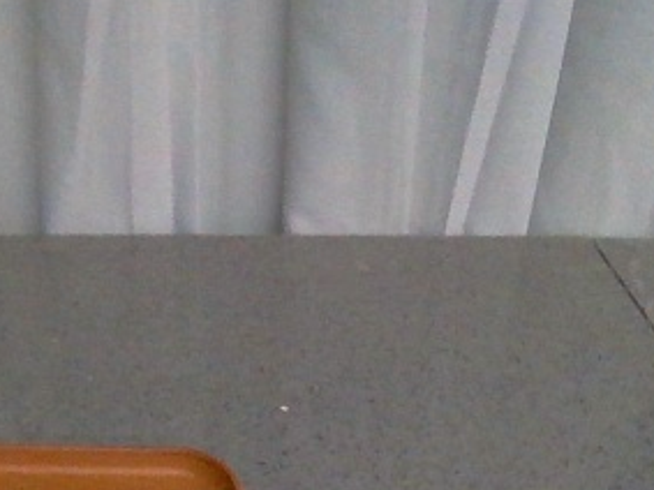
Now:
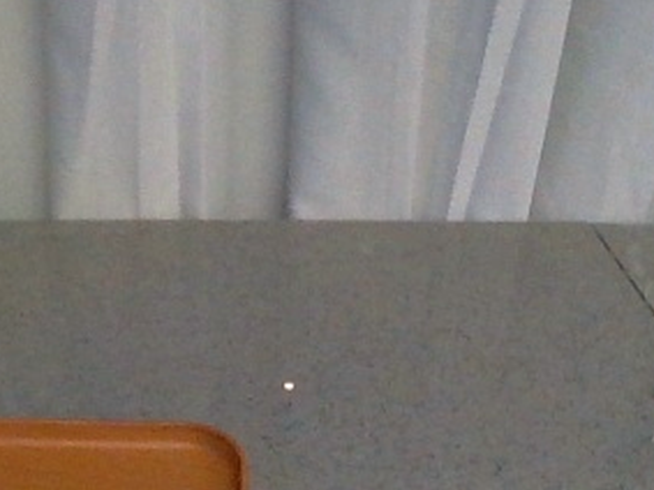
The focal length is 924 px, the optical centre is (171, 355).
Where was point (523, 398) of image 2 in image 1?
[523, 421]
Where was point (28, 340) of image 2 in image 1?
[19, 361]
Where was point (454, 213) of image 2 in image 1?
[452, 228]
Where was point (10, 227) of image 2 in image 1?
[0, 243]
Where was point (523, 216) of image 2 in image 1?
[522, 230]
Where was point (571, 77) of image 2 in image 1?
[571, 91]
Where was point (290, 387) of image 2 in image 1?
[286, 409]
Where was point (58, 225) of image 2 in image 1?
[50, 240]
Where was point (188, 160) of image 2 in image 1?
[182, 174]
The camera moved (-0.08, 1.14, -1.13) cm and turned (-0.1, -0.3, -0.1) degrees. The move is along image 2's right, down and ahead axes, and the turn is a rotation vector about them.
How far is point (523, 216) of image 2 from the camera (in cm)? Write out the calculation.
In image 1: (522, 230)
Lens distortion: small
Corrected for the turn = (522, 230) rotated by (0.1, 0.3, 0.1) degrees = (528, 229)
Disparity in y = 229 - 216 = 13 px
Pixels from centre = 229 - 355 = -126 px
Depth = (focal length * move down - pixels from centre * move ahead) / disparity = (924 * 1.14 - (-126) * (-1.13)) / 13 = (1053.36 - 142.38) / 13 = 910.98 / 13 = 70.1 cm
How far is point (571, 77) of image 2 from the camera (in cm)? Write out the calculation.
In image 1: (571, 91)
Lens distortion: small
Corrected for the turn = (571, 91) rotated by (0.1, 0.3, 0.1) degrees = (577, 89)
Disparity in y = 89 - 77 = 12 px
Pixels from centre = 89 - 355 = -266 px
Depth = (focal length * move down - pixels from centre * move ahead) / disparity = (924 * 1.14 - (-266) * (-1.13)) / 12 = (1053.36 - 300.58) / 12 = 752.78 / 12 = 62.7 cm
